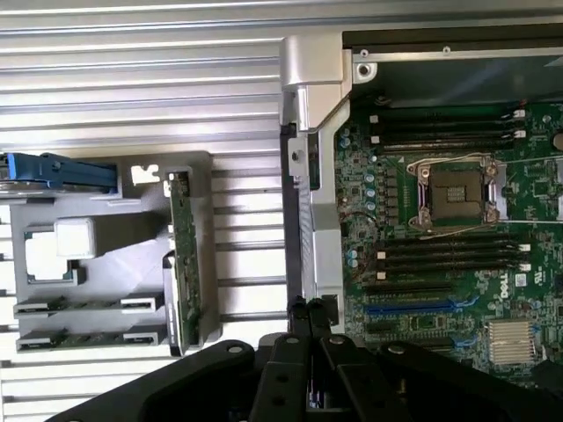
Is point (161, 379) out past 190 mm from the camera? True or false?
False
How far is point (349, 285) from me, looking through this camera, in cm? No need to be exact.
36 cm
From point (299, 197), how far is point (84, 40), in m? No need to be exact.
0.29 m
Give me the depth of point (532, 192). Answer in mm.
359 mm
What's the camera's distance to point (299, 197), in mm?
324 mm
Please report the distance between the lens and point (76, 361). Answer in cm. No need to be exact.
38 cm
